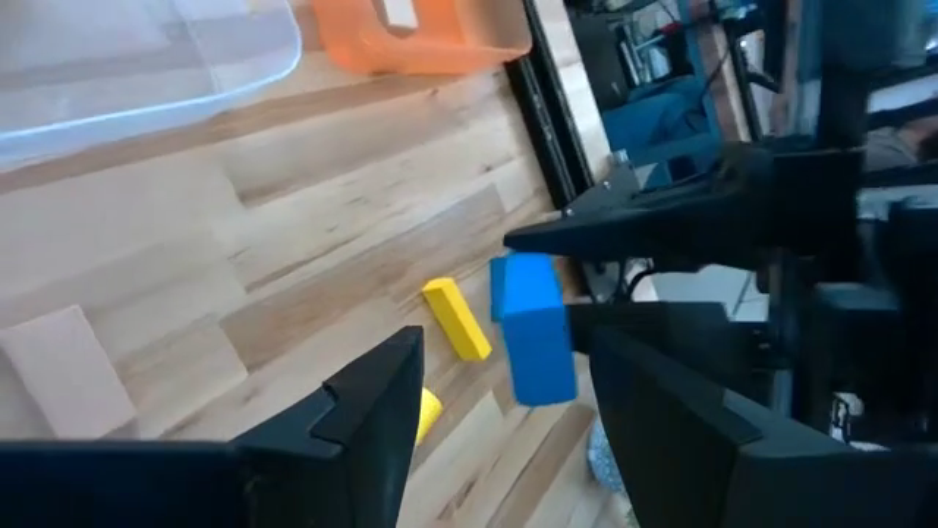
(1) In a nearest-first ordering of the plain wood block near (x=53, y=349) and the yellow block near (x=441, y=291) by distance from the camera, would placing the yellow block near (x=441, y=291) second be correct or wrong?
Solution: Correct.
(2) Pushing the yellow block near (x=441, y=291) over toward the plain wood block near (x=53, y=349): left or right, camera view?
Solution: Left.
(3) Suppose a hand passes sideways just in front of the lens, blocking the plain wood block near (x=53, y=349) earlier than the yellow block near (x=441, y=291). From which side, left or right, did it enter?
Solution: Left.
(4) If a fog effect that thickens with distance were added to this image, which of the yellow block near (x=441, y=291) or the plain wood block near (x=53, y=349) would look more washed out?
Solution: The yellow block.
